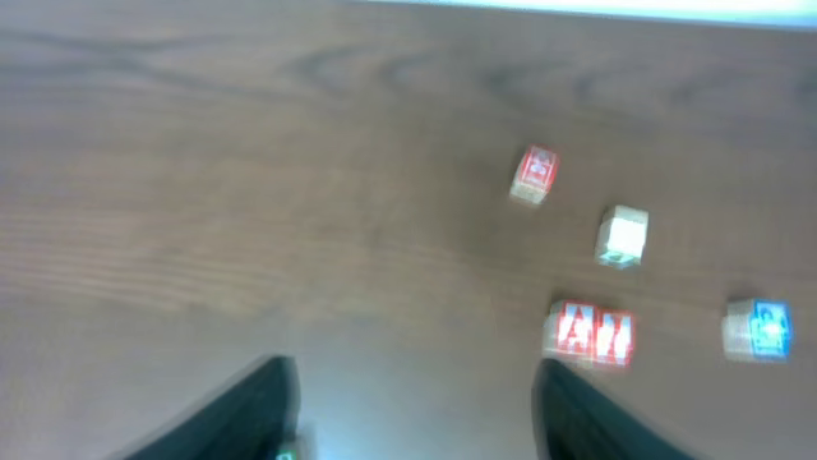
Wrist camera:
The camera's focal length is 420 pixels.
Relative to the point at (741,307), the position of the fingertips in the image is lower.
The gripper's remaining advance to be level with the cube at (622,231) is 0.248 metres.
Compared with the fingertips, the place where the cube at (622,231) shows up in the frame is higher.
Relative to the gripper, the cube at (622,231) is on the right.
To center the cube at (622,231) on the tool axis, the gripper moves 0.181 metres to the right and 0.086 metres down.
